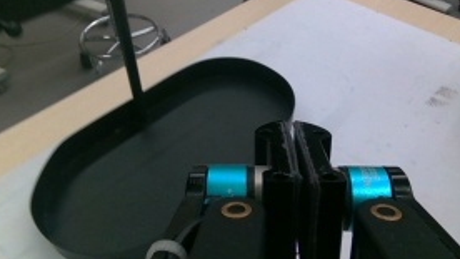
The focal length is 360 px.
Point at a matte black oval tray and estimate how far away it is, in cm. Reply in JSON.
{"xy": [109, 189], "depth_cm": 35.2}
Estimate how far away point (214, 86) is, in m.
0.47
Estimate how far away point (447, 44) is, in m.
0.56
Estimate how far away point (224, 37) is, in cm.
58.3
